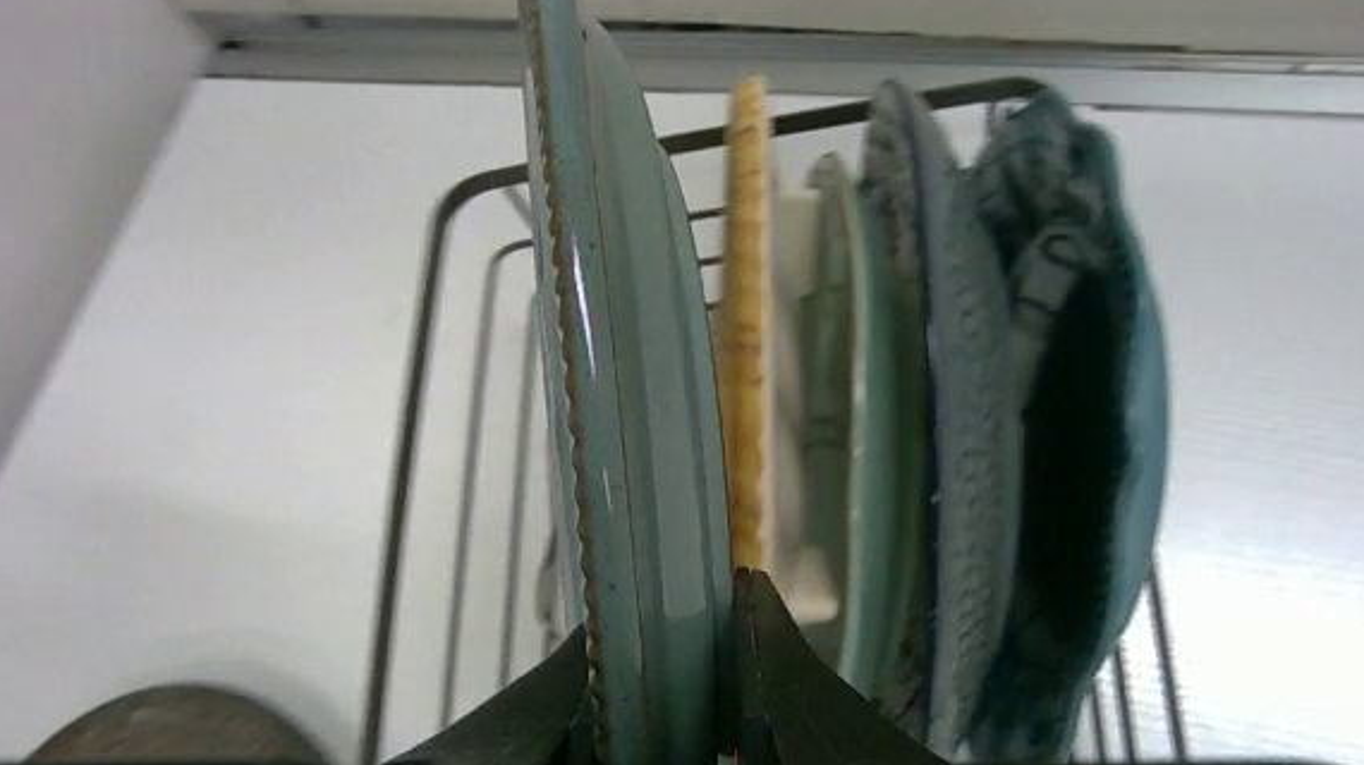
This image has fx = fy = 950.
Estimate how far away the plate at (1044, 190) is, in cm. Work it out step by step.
Physical span ≈ 16.1 cm
Opposite edges: (1061, 98), (1072, 737)
Apparent span = √((1072 − 1061)² + (737 − 98)²) = 639 px
Depth = focal length × physical span / apparent span = 950 × 16.1 / 639 = 23.9 cm
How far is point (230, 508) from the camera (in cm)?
49.7
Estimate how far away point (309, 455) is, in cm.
49.6
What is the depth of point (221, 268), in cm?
56.3
